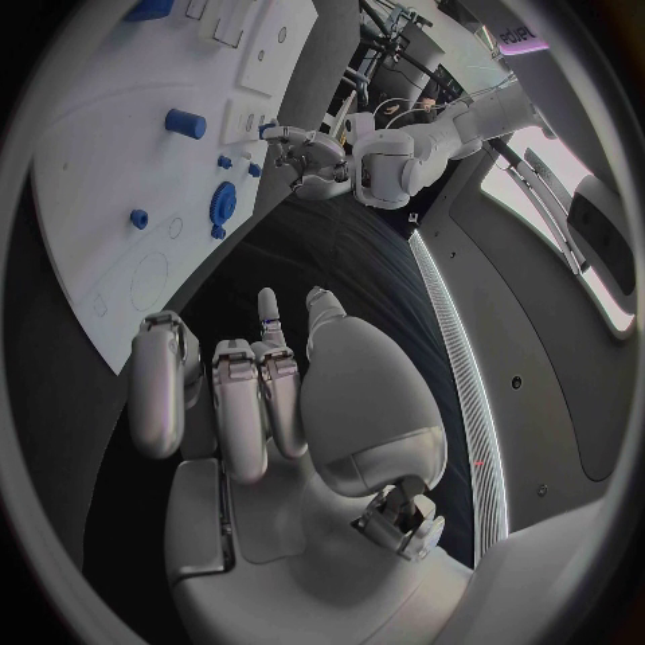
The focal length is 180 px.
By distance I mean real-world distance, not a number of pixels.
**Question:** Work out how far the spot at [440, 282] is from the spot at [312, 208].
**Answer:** 1636 mm

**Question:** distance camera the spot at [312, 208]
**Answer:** 1533 mm

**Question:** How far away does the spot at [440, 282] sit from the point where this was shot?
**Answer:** 1888 mm

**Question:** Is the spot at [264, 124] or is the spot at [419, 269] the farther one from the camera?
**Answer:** The spot at [419, 269]

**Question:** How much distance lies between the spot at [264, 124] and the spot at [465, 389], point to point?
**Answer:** 1727 mm

